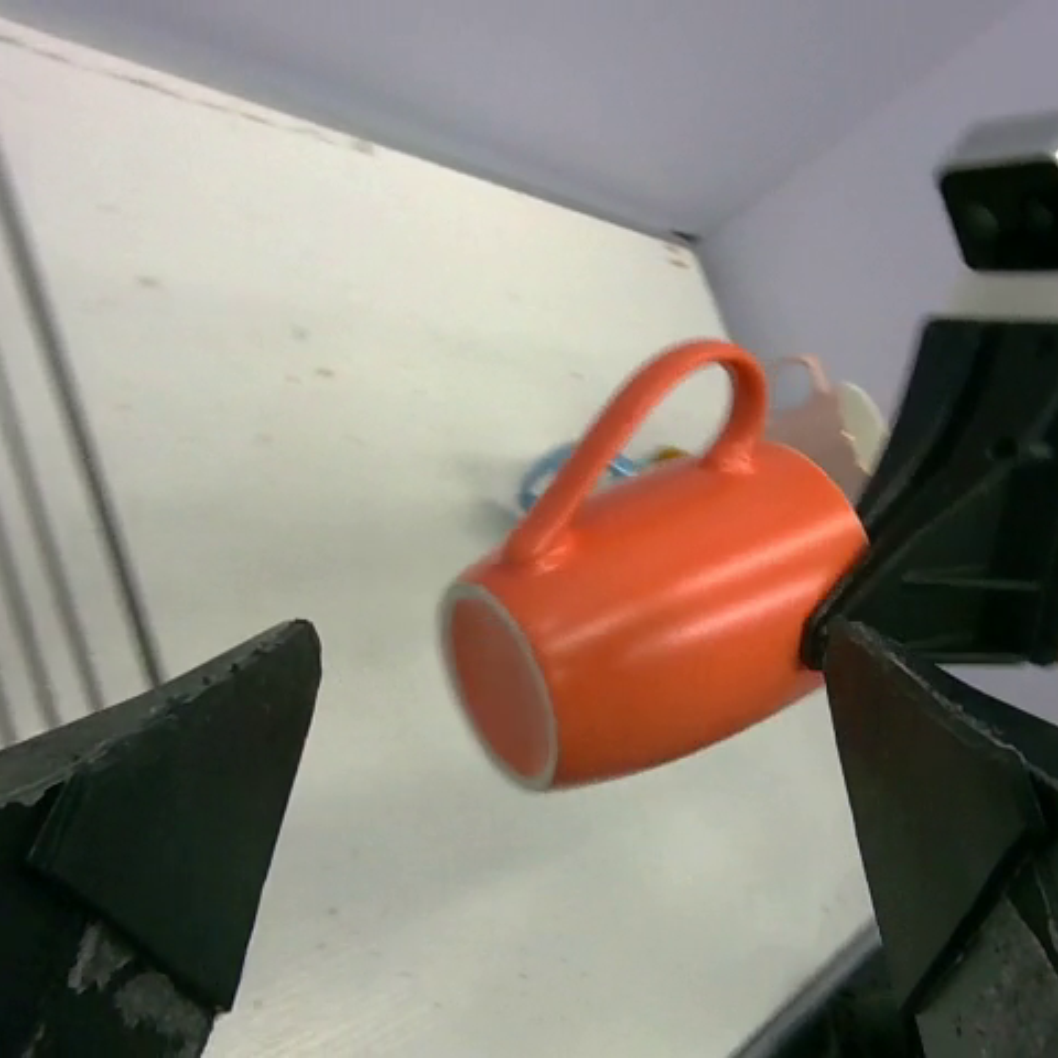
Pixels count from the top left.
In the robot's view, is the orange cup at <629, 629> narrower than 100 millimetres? yes
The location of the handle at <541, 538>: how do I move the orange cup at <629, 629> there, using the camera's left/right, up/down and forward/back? left: 21 millimetres, up: 21 millimetres and forward: 4 millimetres
